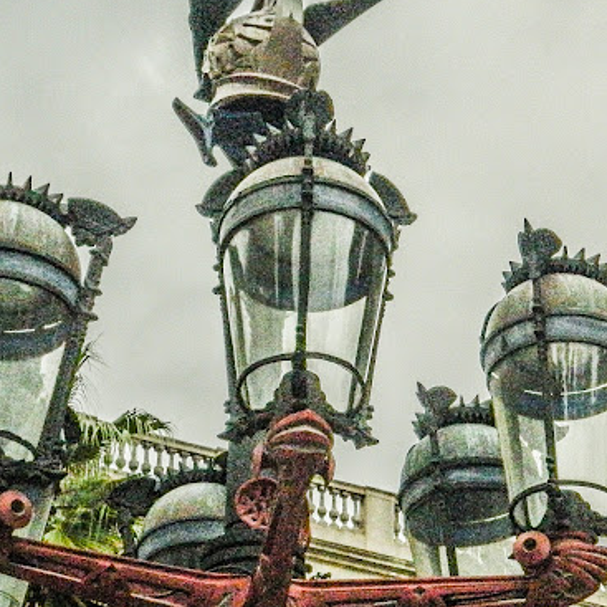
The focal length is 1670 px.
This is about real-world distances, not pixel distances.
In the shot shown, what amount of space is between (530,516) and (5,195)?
2109 mm

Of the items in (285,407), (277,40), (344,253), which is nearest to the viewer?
(285,407)

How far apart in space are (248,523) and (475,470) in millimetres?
2255

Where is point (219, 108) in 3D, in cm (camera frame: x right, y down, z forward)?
(-35, -80, 694)

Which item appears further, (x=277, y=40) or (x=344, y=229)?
(x=277, y=40)

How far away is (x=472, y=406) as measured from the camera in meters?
6.96

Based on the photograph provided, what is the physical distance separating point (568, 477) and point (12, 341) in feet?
6.23

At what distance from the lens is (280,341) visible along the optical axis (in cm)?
541

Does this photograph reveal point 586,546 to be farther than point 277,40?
No

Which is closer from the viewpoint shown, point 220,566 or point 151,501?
point 220,566

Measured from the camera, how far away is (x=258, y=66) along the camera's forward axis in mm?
6988

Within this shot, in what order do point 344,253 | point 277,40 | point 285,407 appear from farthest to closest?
1. point 277,40
2. point 344,253
3. point 285,407

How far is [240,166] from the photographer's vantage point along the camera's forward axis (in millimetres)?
6211

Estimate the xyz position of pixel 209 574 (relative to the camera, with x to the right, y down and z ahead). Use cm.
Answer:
(-29, 83, 510)

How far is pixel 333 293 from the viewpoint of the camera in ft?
17.9

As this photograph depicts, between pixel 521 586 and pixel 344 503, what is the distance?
23186mm

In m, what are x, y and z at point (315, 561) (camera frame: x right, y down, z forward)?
(0.18, 4.15, 26.66)

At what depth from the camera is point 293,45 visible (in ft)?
23.2

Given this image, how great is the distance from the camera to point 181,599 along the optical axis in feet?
16.5

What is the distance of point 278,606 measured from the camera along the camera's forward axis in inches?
184

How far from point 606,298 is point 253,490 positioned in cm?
184

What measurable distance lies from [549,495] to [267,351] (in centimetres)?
103

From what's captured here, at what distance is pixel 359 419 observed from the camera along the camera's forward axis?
207 inches
